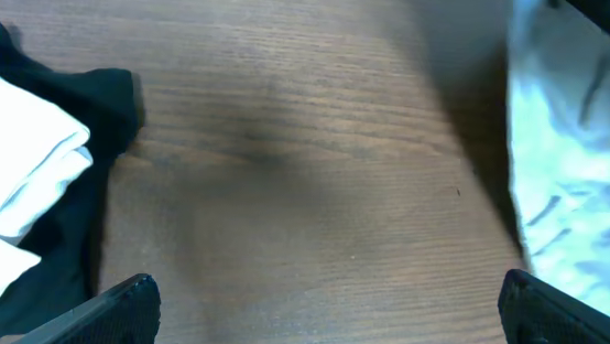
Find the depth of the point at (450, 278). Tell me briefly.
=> Depth: 284 mm.
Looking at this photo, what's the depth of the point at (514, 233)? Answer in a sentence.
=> I'd say 308 mm.
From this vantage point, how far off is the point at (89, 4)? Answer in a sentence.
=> The depth is 317 mm.
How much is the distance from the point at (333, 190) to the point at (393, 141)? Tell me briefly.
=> roughly 76 mm
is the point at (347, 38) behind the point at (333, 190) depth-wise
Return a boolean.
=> true
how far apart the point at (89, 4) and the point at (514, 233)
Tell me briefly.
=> Roughly 425 mm.
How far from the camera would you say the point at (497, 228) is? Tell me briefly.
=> Estimated at 307 mm.
